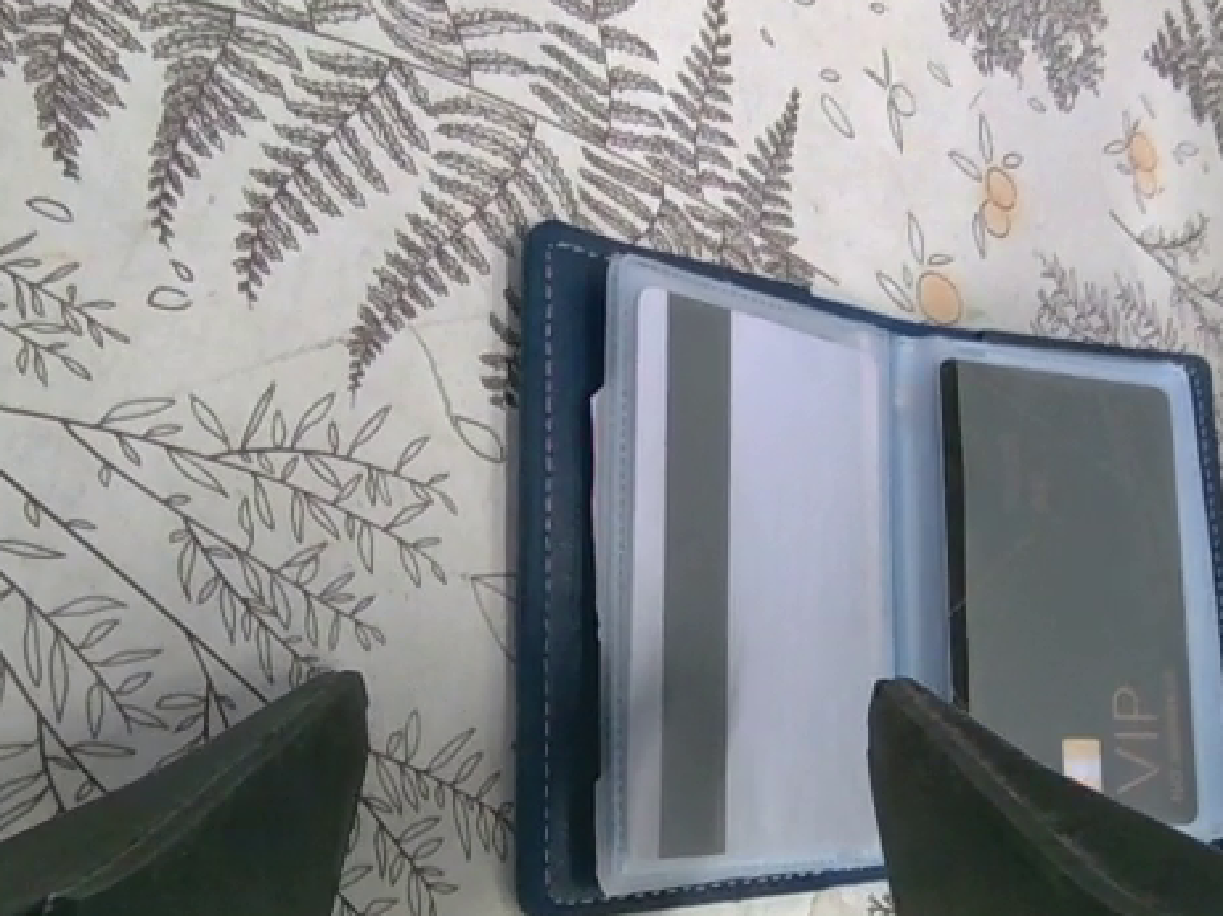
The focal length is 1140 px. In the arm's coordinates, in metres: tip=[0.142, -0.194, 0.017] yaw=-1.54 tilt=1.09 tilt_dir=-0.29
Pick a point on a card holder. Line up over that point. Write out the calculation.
Card holder: pixel (747, 824)
Where the gripper would land: (553, 708)
Error right in the image ≈ 0.031 m
Error up in the image ≈ -0.018 m
Image right, in the arm's axes = (cos(yaw), sin(yaw)) = (cos(-1.54), sin(-1.54)) = (0.031, -1.000)
Image up, in the arm's axes = (-sin(yaw), cos(yaw)) = (1.000, 0.031)
Move = error right · image right + error up · image up = 0.031 · (0.031, -1.000) + (-0.018) · (1.000, 0.031) = (-0.017, -0.032) m
Goal = tip + move = (0.142, -0.194) + (-0.017, -0.032) = (0.125, -0.226) m
Distance to move = √((-0.017)² + (-0.032)²) = 0.036 m
Lined up before moving (within 0.02 m)? 0.036 ≥ 0.02, so no
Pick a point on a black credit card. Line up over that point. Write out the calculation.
Black credit card: pixel (1068, 612)
Where the gripper would land: (553, 708)
Error right in the image ≈ 0.100 m
Error up in the image ≈ 0.018 m
Image right, in the arm's axes = (cos(yaw), sin(yaw)) = (cos(-1.54), sin(-1.54)) = (0.031, -1.000)
Image up, in the arm's axes = (-sin(yaw), cos(yaw)) = (1.000, 0.031)
Move = error right · image right + error up · image up = 0.100 · (0.031, -1.000) + 0.018 · (1.000, 0.031) = (0.021, -0.099) m
Goal = tip + move = (0.142, -0.194) + (0.021, -0.099) = (0.163, -0.293) m
Distance to move = √(0.021² + (-0.099)²) = 0.101 m
Lined up before moving (within 0.02 m)? 0.101 ≥ 0.02, so no
